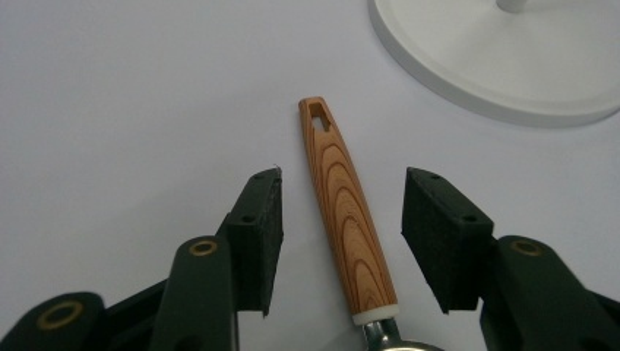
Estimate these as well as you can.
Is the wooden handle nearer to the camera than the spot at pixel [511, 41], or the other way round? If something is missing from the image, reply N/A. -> the wooden handle
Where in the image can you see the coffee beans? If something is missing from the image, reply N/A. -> N/A
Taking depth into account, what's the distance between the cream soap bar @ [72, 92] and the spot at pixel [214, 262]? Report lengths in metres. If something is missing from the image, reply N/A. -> N/A
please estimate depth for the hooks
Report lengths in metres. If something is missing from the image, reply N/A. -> N/A
